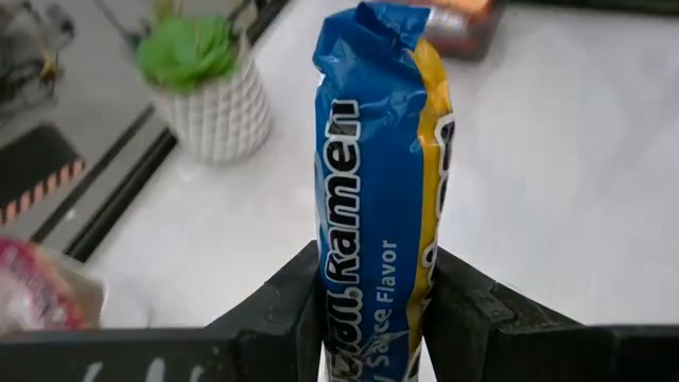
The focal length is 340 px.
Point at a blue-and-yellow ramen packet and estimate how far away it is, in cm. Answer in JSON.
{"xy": [385, 125], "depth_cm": 6.1}
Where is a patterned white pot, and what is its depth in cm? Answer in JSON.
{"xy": [218, 117], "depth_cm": 39.2}
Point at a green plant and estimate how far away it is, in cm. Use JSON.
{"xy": [187, 53], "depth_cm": 34.4}
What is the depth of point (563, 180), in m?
0.400
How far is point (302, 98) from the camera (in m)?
0.515
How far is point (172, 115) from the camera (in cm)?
38.7
